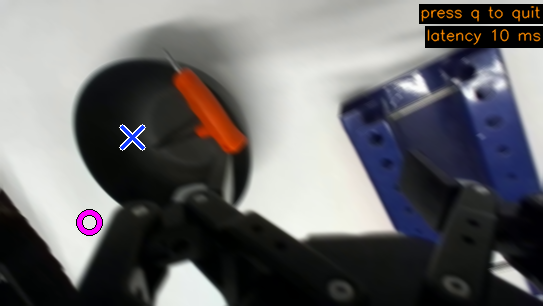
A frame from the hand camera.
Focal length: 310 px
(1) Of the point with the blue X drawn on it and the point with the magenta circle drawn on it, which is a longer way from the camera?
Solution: The point with the magenta circle drawn on it
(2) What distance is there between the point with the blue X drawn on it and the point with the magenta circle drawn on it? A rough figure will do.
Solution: 21 cm
